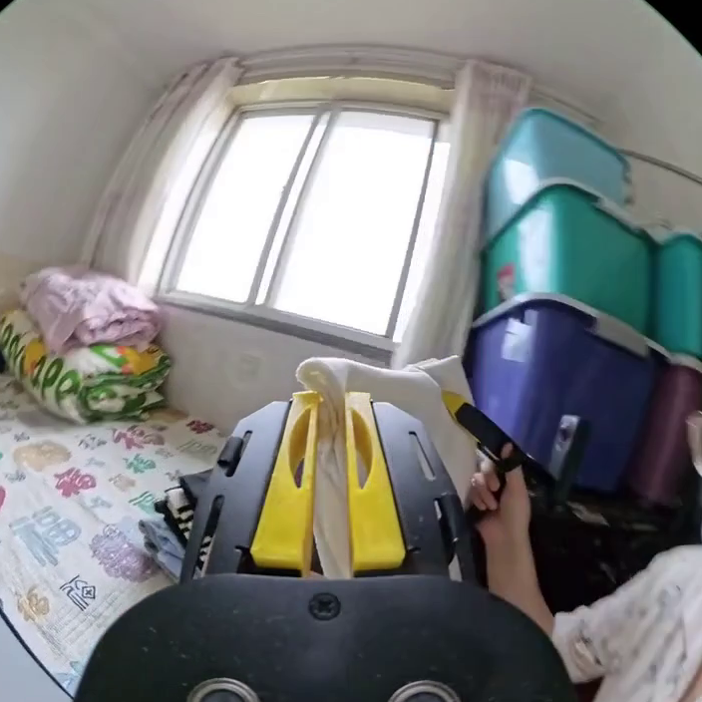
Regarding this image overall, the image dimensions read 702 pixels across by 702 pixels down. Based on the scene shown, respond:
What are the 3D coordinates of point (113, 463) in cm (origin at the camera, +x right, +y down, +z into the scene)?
(-107.2, 47.2, 90.9)

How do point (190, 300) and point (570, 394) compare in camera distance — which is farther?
point (190, 300)

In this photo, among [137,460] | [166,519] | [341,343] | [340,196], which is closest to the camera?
[166,519]

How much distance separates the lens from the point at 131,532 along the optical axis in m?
0.592

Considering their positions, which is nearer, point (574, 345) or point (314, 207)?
point (574, 345)

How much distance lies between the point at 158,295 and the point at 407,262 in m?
1.865

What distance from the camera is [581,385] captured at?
22.51 inches

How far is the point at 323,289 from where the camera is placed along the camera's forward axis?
1980 millimetres

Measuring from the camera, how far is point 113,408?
1.274 m

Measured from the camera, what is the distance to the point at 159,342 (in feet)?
5.828

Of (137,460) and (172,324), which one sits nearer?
(137,460)

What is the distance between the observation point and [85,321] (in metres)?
1.126

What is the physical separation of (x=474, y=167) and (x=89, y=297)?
89.82 inches

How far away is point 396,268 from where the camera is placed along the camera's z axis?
1.894m

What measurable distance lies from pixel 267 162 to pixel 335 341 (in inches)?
70.98

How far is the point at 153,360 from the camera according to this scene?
161.8cm

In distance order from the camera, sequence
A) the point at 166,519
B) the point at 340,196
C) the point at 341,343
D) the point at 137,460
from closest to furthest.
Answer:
the point at 166,519 → the point at 137,460 → the point at 341,343 → the point at 340,196

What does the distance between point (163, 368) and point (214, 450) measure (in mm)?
747

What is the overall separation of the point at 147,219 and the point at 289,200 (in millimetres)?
1182

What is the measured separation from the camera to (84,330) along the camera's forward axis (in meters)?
1.134

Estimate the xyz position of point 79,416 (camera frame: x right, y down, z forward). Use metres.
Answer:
(-1.482, 0.303, 1.051)

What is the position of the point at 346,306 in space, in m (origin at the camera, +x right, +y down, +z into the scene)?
(-0.029, -0.308, 1.946)

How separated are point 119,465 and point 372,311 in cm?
172.0
